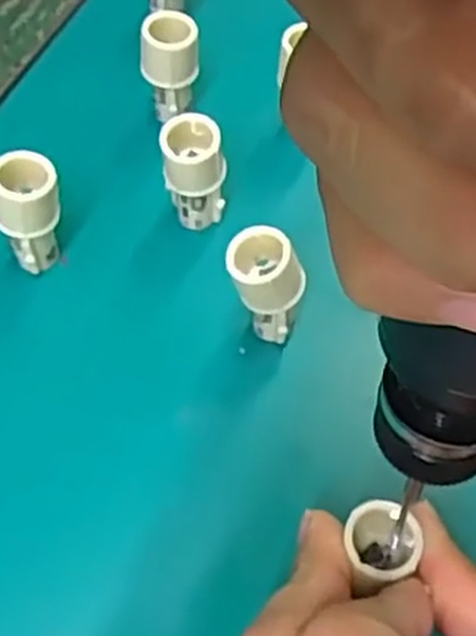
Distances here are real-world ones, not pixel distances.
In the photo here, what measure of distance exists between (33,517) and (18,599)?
2.3 centimetres

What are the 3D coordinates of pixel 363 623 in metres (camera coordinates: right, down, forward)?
(0.025, 0.060, 0.174)

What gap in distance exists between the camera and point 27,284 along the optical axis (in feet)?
0.96

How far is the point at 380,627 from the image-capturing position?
6.84 inches

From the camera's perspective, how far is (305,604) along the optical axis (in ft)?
0.63

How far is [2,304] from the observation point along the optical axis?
0.955ft

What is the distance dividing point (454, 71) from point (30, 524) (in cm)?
21.3

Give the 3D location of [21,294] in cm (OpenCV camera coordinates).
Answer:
(-7.0, -0.8, 29.2)

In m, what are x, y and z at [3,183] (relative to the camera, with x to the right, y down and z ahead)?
(-0.069, -0.040, 0.265)

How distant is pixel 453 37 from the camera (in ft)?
0.27

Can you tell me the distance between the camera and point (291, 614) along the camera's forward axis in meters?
0.19

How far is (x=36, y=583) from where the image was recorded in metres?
0.25

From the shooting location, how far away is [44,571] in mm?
255

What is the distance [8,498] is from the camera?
26.4cm
